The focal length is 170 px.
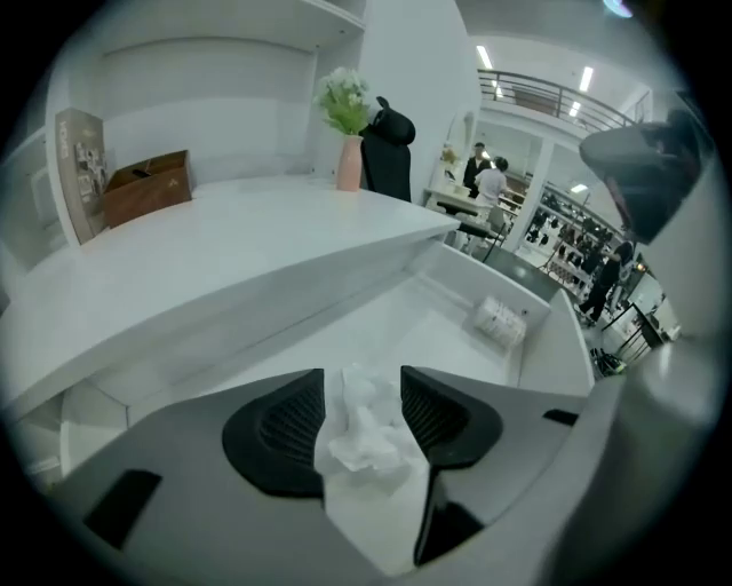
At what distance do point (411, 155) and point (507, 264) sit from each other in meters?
2.500

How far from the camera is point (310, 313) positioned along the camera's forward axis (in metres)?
0.222

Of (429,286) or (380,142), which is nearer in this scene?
(429,286)

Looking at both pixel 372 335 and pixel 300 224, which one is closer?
pixel 300 224

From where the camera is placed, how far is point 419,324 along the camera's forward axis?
0.818 ft

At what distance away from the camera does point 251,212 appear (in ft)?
0.622

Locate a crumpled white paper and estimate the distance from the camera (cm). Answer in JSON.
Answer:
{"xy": [364, 425], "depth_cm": 12.5}

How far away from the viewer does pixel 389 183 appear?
734 millimetres

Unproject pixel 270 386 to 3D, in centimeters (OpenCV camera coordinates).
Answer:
(-4.4, 4.5, 6.9)

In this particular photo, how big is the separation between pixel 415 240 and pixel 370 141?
2.050ft

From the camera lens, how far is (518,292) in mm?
239

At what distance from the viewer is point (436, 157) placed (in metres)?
1.096

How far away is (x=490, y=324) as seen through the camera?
0.232m

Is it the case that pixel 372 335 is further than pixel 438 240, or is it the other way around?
pixel 438 240

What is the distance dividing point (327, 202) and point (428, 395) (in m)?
0.286

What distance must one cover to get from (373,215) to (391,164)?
2.333ft

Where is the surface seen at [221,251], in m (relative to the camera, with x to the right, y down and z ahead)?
(-0.111, -0.030, 0.110)

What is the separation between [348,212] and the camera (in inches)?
8.79
